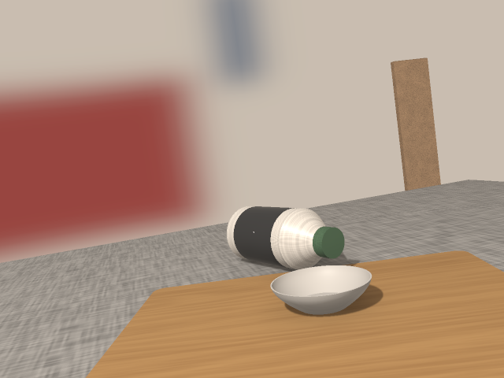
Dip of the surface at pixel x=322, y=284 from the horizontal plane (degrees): 41°
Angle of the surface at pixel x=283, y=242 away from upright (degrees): 7°
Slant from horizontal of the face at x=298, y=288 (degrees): 42°
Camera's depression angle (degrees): 5°
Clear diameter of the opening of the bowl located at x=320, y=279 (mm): 78 millimeters
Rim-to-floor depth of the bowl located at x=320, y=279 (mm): 18 millimeters
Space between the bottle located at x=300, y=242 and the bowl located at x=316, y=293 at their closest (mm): 31 millimeters
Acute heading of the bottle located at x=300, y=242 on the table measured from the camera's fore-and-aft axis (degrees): 34°
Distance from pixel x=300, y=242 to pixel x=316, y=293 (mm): 71 millimeters
